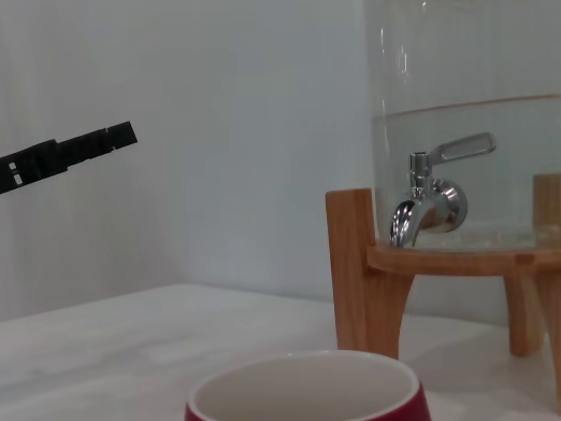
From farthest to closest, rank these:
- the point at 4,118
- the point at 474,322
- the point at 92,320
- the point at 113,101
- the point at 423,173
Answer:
1. the point at 4,118
2. the point at 113,101
3. the point at 92,320
4. the point at 474,322
5. the point at 423,173

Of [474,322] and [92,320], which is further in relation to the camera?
[92,320]

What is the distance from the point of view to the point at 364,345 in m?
0.455

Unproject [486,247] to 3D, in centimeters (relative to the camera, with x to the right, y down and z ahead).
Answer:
(12.2, 2.2, 38.2)

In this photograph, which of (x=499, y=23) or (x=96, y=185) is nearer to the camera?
(x=499, y=23)

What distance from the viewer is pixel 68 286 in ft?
4.110

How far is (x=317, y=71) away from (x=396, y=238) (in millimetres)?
407

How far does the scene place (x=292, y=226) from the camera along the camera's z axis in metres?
0.785

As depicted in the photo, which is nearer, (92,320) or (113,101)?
(92,320)

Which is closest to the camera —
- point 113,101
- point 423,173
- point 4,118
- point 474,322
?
point 423,173

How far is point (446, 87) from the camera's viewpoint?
388 mm

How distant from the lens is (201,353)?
1.967ft

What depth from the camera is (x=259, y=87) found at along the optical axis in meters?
0.793

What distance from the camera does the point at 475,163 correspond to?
37.7cm

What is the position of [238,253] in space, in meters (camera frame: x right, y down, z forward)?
(-0.056, 0.057, 0.869)

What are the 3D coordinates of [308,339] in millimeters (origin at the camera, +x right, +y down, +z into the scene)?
(27, 122, 616)

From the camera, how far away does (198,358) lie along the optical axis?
58.8 cm

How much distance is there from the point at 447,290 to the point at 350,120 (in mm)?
205

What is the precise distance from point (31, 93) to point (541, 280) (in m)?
1.093

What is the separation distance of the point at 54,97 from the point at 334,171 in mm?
674

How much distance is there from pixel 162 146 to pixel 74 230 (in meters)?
0.341

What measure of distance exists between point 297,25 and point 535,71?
401 mm

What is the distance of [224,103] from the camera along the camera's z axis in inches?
33.37
